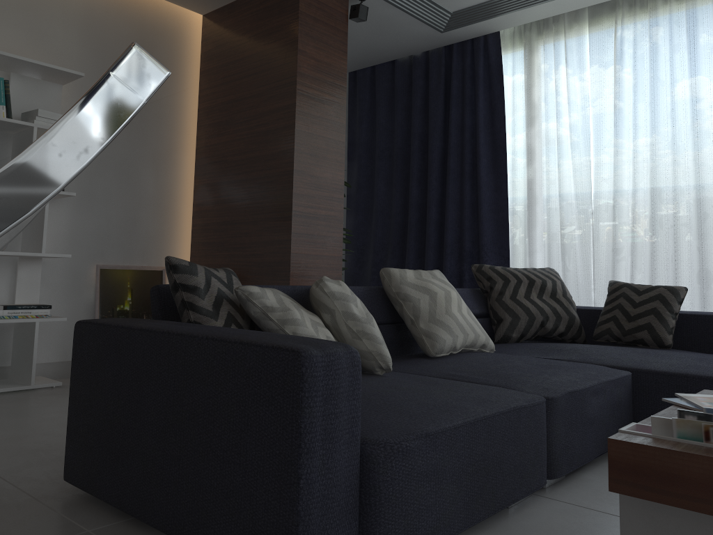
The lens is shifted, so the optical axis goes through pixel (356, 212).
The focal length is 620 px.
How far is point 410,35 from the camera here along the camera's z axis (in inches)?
190

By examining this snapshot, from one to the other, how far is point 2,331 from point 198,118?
1.87 m

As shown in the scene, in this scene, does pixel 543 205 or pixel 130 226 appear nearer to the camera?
pixel 130 226

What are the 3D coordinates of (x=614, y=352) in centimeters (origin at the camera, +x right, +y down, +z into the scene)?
(117, 63, 279)

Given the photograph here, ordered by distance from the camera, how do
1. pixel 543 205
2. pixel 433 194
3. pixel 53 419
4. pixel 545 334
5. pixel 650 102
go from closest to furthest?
pixel 53 419 < pixel 545 334 < pixel 650 102 < pixel 543 205 < pixel 433 194

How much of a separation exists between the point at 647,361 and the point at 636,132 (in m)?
1.96

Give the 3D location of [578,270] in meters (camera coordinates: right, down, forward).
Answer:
(1.54, 0.40, 4.25)

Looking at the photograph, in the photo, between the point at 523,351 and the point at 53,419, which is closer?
the point at 53,419

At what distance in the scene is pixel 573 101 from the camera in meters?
4.38

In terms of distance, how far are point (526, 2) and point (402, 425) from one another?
355cm

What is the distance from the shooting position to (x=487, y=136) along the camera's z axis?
4746 millimetres

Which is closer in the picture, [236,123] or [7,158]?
[7,158]

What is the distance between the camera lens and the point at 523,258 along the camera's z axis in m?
4.55

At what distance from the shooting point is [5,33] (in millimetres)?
3624

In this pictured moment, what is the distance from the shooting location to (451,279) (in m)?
4.80

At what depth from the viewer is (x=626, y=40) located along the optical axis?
4186mm

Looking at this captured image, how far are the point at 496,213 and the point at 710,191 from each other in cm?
142

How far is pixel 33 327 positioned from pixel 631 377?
302 cm

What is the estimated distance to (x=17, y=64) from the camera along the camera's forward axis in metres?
3.47

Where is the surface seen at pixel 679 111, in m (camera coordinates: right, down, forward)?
(2.06, -0.65, 3.92)

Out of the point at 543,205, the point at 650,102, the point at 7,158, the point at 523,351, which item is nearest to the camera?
the point at 523,351

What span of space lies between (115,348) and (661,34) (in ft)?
12.7

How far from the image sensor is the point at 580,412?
6.74 ft
